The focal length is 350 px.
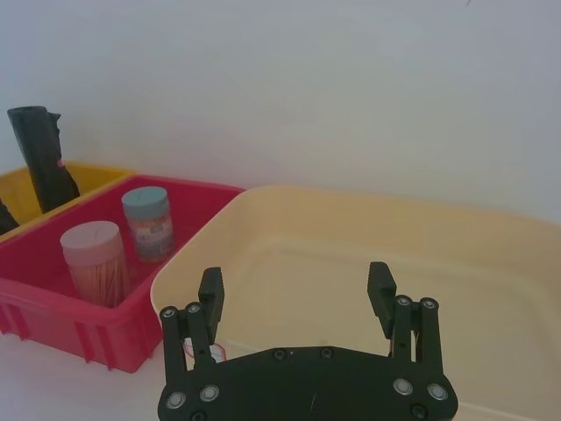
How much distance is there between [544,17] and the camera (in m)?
0.30

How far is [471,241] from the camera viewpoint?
1.211 feet

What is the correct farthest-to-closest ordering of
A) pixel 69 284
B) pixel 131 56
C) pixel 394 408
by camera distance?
pixel 131 56 → pixel 69 284 → pixel 394 408

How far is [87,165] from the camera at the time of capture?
20.45 inches

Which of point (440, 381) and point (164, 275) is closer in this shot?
point (440, 381)

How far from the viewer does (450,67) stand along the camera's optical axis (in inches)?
13.33

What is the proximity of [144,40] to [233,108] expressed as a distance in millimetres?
145

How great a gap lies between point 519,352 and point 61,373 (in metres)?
0.38

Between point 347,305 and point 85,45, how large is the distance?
0.48 metres

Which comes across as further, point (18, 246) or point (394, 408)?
point (18, 246)

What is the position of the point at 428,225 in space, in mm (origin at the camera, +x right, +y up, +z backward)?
(160, -17, -378)

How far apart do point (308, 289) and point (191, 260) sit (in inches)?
5.07

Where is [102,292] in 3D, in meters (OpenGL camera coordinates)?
(-0.165, -0.075, -0.313)

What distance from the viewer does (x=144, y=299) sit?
25.2cm

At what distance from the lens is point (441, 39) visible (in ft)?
1.09

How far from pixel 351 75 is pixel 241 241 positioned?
0.736 ft

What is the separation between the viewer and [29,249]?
34.2 cm

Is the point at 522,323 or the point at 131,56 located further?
the point at 131,56

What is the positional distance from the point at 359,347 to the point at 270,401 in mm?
220

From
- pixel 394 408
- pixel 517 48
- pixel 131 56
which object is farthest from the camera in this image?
pixel 131 56

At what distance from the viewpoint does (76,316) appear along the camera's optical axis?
0.786 feet

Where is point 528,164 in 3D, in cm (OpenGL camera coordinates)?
(25.5, 4.8, -35.4)

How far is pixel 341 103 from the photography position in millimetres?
391
